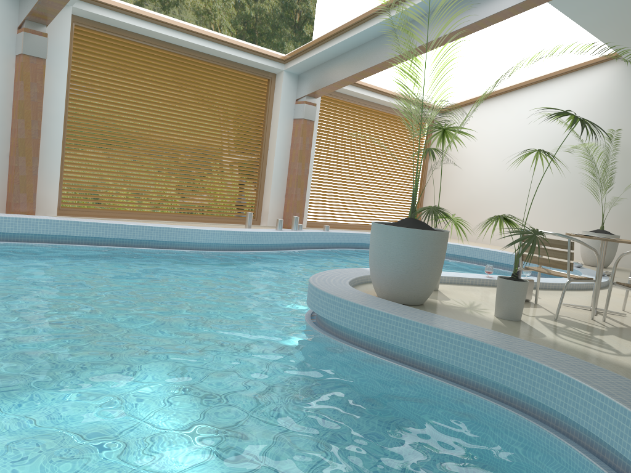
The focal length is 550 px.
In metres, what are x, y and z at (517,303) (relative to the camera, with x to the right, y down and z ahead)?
(1.62, 0.53, 4.37)

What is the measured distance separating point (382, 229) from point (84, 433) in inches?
110

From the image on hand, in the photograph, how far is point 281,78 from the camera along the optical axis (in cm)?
1061

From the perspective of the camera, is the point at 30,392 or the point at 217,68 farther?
the point at 217,68

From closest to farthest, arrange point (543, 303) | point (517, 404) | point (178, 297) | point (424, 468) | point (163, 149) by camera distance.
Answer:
point (424, 468), point (517, 404), point (178, 297), point (543, 303), point (163, 149)

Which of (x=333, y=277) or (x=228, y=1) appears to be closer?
(x=333, y=277)

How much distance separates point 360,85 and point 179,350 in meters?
9.52

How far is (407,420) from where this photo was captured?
2.82 meters

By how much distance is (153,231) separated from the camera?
7783 mm

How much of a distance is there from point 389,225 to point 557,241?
1.54m

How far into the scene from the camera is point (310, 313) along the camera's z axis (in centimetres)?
494

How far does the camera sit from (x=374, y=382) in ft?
10.9

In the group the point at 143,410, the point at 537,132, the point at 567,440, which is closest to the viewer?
the point at 143,410

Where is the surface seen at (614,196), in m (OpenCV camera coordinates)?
(6.11, -0.82, 11.15)

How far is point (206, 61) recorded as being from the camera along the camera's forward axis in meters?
9.72

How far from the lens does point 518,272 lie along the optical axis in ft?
21.0

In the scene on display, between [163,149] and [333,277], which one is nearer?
[333,277]

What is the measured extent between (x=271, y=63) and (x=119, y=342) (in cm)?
789

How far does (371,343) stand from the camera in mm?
4007

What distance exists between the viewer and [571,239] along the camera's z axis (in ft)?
15.1

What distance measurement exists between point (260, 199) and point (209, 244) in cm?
276

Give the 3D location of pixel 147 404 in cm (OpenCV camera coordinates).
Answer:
(-82, 82, 266)

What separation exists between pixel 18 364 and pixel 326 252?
23.4 feet
